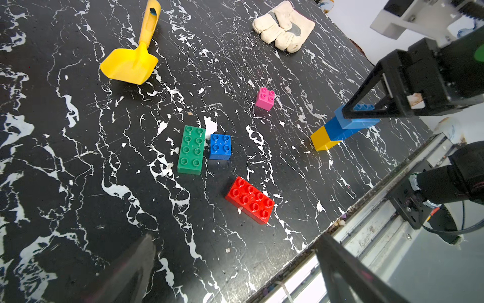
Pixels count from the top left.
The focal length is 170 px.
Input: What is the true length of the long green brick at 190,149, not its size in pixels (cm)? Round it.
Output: 7 cm
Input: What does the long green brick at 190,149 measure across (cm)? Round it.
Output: 3 cm
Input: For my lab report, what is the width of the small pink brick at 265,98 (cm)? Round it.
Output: 4 cm
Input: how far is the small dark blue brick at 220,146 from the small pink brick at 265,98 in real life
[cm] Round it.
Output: 14 cm
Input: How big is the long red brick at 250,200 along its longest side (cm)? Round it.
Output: 6 cm
